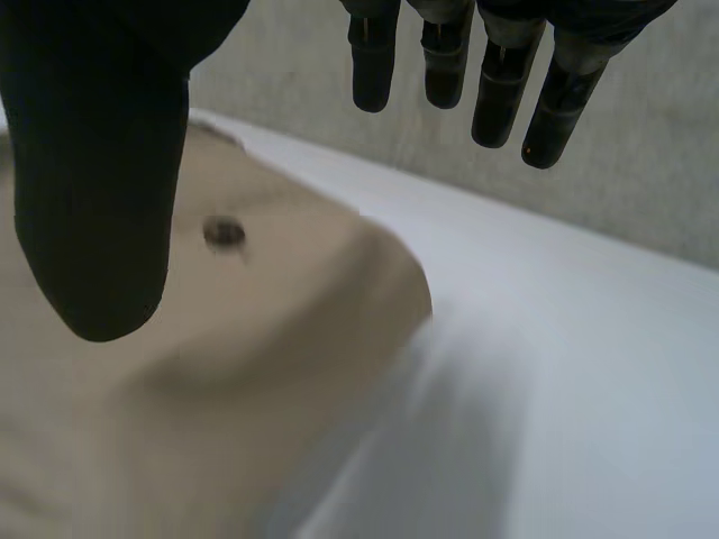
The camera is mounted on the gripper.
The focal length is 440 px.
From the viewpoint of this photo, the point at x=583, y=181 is fifty-seven centimetres away.
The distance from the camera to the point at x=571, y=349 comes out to thirty-eight centimetres.
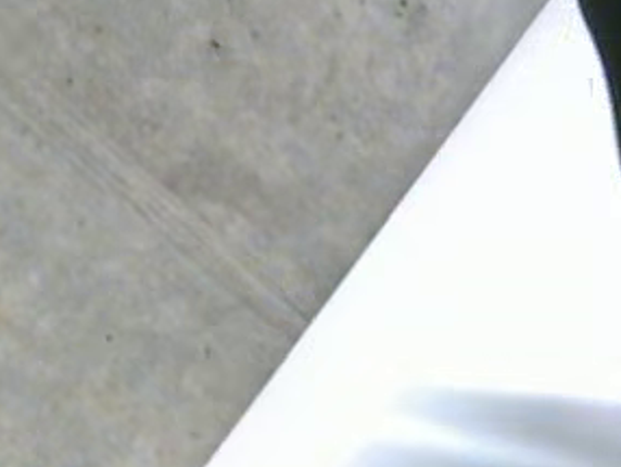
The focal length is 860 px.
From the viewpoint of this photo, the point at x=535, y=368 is thirty centimetres away.
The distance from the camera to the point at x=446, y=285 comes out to forty-one centimetres.
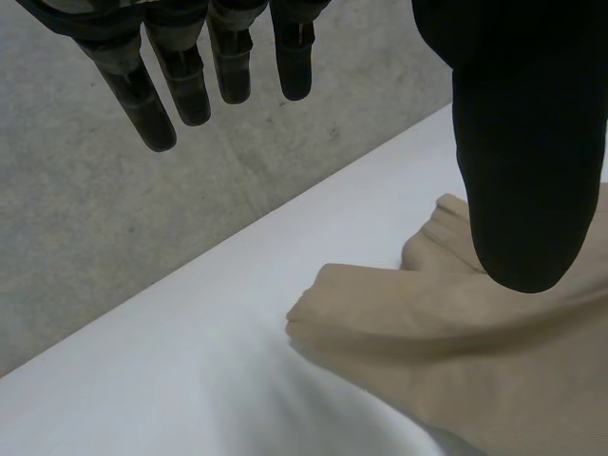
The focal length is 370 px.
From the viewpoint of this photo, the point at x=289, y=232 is sixty-one centimetres away.
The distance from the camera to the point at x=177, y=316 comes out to fifty-one centimetres.
